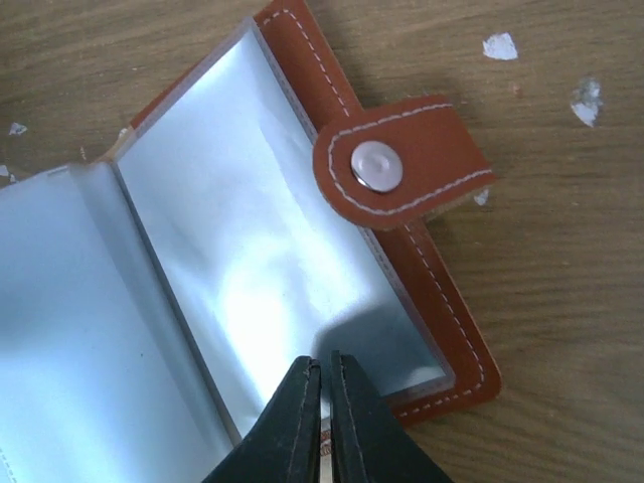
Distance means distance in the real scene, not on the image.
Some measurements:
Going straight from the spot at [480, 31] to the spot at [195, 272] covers 3.6 inches.
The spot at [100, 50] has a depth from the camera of 4.8 inches.
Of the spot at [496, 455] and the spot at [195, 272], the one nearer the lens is the spot at [496, 455].
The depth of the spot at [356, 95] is 3.8 inches.
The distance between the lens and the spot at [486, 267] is 3.5 inches.
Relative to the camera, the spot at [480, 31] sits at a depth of 3.4 inches.
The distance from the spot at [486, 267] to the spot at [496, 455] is 1.7 inches.
